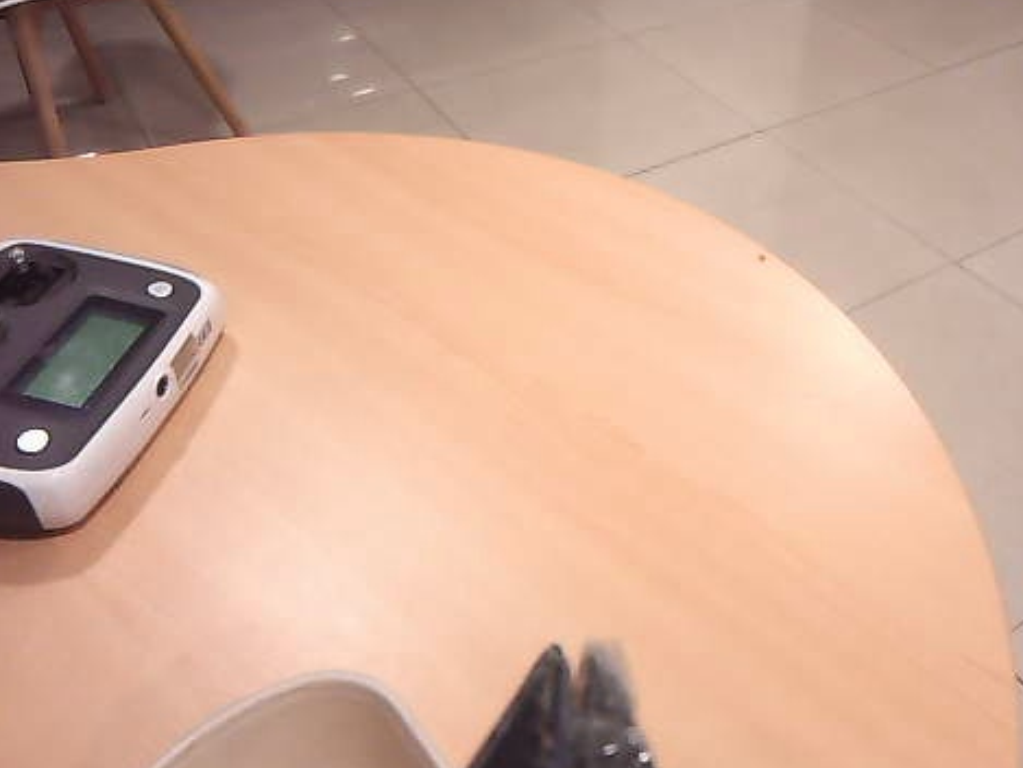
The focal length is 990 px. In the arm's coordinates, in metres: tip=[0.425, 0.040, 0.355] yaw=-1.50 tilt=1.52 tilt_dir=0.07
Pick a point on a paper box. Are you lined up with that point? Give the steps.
Paper box: pixel (278, 747)
Where the gripper would land if it went straight down: below the picture
Gap right in the picture ≈ -0.156 m
Gap up in the picture ≈ 0.163 m
Picture right, in the arm's axes = (cos(yaw), sin(yaw)) = (cos(-1.50), sin(-1.50)) = (0.071, -0.997)
Picture up, in the arm's axes = (-sin(yaw), cos(yaw)) = (0.997, 0.071)
Move = gap right · picture right + gap up · picture up = -0.156 · (0.071, -0.997) + 0.163 · (0.997, 0.071) = (0.151, 0.167) m
Goal = tip + move = (0.425, 0.040) + (0.151, 0.167) = (0.576, 0.207) m
Distance to move = √(0.151² + 0.167²) = 0.225 m
Lined up (within 0.02 m)? 0.225 ≥ 0.02, so no
